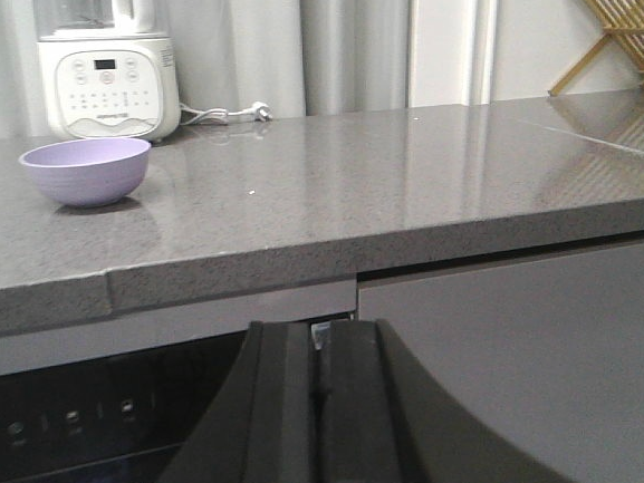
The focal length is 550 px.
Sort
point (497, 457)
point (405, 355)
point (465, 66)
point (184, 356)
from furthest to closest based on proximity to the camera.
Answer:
point (465, 66)
point (184, 356)
point (405, 355)
point (497, 457)

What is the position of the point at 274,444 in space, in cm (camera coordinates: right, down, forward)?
(-0.7, 2.8, 7.9)

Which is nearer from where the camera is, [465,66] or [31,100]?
[31,100]

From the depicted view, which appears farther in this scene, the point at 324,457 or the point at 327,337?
the point at 327,337

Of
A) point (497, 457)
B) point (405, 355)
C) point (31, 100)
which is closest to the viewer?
point (497, 457)

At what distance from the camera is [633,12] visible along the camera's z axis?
1.107 m

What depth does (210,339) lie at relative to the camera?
1.737ft

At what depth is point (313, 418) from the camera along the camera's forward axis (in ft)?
0.284

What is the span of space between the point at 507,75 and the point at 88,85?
0.864m

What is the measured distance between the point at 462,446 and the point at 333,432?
0.061ft

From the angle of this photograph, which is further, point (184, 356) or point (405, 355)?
point (184, 356)

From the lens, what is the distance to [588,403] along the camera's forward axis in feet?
2.364

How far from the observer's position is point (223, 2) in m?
1.021

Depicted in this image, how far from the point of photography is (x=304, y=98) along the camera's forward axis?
3.625 feet

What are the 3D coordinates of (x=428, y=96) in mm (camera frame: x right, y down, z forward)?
(229, -313, 1181)

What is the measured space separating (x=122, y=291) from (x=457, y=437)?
0.440m

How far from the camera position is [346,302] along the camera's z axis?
559mm

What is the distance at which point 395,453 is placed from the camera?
0.079 metres

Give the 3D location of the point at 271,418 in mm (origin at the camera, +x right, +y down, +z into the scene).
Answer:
(-8, 27, 85)

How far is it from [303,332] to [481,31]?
118.1 cm

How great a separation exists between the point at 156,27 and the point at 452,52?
617mm

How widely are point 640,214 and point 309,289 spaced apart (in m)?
0.379

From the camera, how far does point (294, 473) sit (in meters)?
0.073
